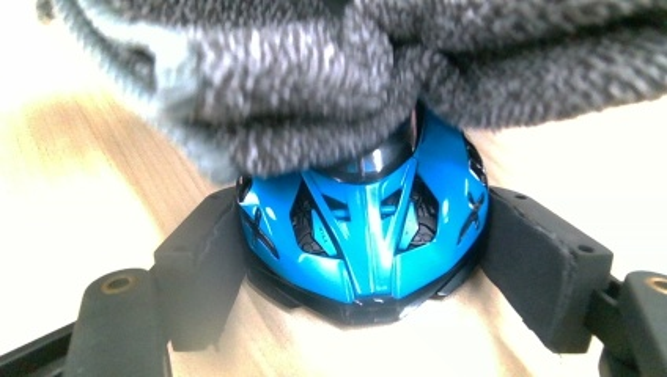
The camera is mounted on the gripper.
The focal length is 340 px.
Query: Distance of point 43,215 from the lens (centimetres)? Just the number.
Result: 11.3
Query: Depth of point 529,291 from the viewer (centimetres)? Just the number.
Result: 7.1
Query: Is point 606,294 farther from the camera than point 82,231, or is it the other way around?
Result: point 82,231
